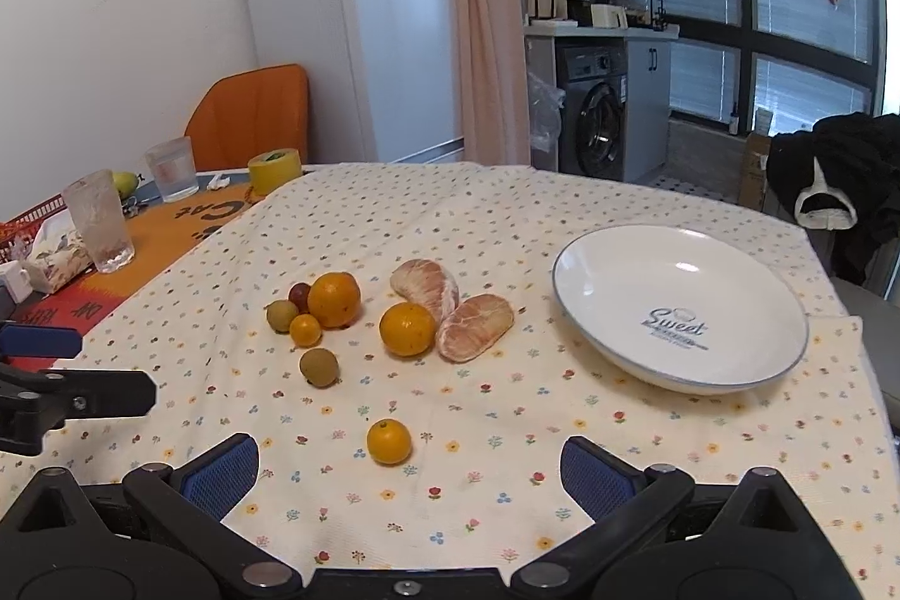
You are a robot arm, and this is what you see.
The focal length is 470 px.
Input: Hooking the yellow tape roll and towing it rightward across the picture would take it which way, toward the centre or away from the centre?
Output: toward the centre
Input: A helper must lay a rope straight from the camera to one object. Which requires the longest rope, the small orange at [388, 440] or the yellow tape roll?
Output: the yellow tape roll
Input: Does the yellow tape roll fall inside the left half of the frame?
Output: yes
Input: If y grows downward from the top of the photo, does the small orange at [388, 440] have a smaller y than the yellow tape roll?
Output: no
